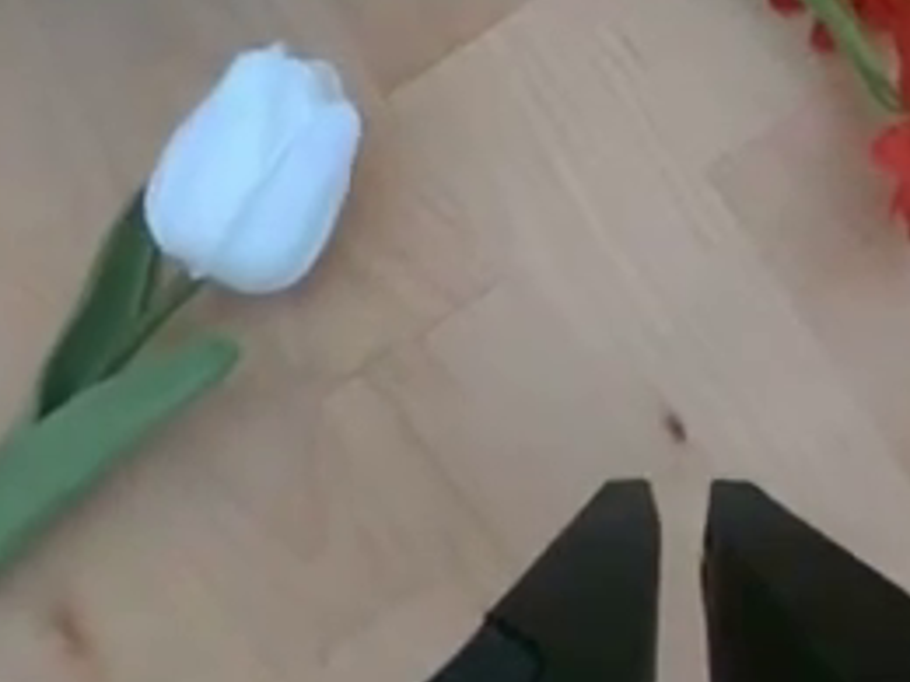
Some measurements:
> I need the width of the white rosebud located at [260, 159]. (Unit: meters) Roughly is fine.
0.03 m or so.
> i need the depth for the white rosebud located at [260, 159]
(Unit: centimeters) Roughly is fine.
20 cm from the camera.
